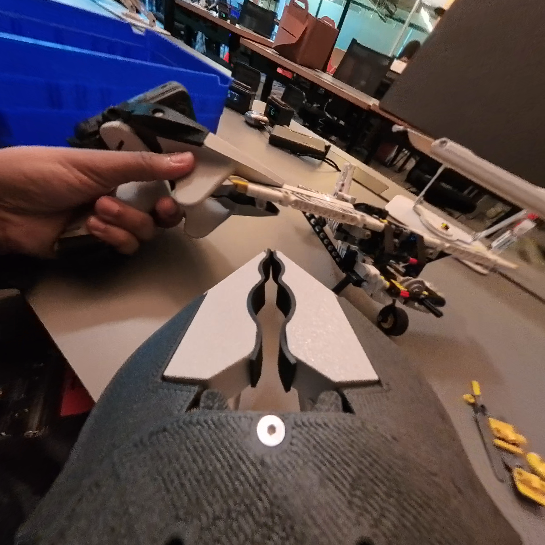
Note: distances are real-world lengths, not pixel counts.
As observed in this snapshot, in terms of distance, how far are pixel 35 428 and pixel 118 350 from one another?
0.298 feet

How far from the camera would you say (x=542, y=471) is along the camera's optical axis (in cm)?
18.2

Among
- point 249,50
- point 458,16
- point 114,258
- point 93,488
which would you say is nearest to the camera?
point 93,488

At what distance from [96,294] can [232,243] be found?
13.3 cm

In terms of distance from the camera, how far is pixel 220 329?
79 mm

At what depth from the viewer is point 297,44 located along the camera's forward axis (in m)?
1.748

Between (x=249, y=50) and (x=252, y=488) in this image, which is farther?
(x=249, y=50)

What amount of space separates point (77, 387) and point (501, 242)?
0.721m

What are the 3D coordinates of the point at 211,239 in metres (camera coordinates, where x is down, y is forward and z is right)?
(-0.036, 0.255, -0.068)

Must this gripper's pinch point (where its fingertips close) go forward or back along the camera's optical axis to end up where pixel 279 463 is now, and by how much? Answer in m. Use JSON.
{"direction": "back", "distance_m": 0.108}

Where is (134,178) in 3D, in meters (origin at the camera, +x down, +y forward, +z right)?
(-0.064, 0.156, -0.094)

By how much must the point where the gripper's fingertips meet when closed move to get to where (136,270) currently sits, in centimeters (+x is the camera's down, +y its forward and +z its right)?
(1.3, 4.6, -11.8)

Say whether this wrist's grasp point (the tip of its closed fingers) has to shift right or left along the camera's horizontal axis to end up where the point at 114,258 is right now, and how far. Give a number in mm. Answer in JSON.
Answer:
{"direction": "left", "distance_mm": 139}

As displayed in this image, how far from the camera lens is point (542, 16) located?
1.035ft

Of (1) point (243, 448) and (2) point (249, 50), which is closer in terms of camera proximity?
(1) point (243, 448)

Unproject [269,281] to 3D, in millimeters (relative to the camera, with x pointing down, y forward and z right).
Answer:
(10, 240, -3)

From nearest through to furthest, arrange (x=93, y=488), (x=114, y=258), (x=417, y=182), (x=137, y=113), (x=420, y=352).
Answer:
(x=93, y=488) < (x=137, y=113) < (x=114, y=258) < (x=420, y=352) < (x=417, y=182)

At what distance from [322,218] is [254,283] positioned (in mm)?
157

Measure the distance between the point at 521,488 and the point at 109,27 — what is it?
0.722 meters

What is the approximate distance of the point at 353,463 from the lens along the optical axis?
0.148 ft

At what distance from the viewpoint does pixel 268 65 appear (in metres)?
1.909

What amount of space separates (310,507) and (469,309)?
40.0 cm

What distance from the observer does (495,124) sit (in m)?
0.345

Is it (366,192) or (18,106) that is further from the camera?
(366,192)

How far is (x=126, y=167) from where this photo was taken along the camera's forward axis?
149 millimetres

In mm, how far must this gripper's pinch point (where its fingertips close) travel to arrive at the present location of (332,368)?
97

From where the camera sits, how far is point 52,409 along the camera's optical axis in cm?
17.7
